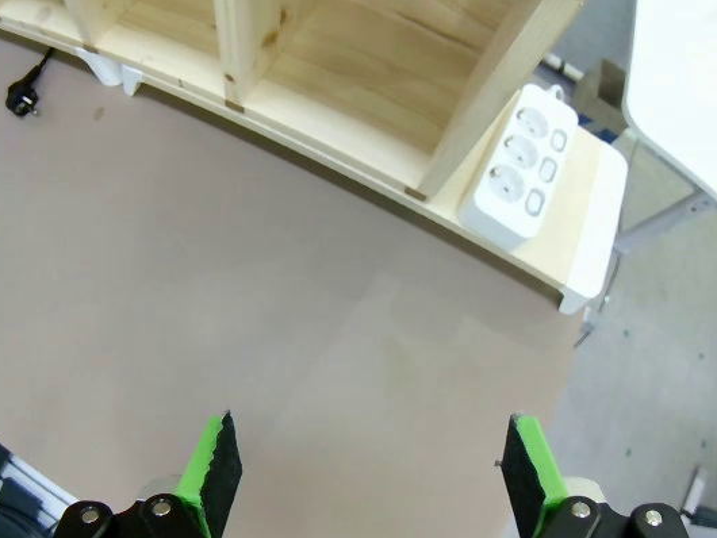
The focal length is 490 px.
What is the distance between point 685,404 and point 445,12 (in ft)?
5.657

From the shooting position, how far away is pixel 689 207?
80.4 centimetres

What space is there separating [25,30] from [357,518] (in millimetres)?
657

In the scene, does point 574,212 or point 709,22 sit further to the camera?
point 709,22

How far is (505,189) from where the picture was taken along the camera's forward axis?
0.431m

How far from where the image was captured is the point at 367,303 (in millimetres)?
476

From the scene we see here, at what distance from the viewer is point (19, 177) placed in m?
0.447

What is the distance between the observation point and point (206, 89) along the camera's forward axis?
0.436 meters

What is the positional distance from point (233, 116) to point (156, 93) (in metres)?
0.125

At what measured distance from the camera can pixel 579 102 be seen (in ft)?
5.338

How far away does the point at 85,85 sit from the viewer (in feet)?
1.604

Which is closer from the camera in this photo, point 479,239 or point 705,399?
point 479,239

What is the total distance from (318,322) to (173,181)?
208mm

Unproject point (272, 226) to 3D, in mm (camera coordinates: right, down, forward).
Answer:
(-85, -43, 481)

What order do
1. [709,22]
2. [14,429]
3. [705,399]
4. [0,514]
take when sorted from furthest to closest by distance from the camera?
[705,399] → [709,22] → [0,514] → [14,429]

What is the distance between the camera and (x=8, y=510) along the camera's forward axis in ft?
1.498

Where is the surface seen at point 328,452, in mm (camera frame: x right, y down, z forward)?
(-28, 169, 431)

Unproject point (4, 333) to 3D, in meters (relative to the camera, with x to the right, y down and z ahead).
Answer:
(-0.359, 0.061, 0.402)

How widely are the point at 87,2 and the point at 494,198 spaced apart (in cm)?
43.8

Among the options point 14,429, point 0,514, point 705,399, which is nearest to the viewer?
point 14,429

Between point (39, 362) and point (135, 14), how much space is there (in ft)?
1.248

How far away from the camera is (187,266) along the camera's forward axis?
456 millimetres
